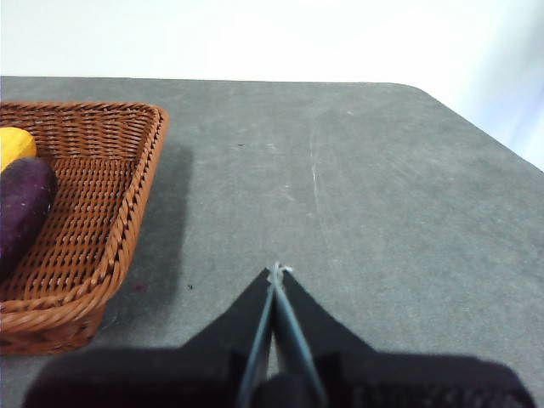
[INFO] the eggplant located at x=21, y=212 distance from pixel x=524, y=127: 38.0 inches.
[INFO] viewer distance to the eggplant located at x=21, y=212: 10.6 inches.
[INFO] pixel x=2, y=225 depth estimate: 9.9 inches.
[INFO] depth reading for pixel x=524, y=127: 34.2 inches.
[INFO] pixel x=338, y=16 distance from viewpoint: 26.5 inches.
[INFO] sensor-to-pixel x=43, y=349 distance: 9.0 inches.
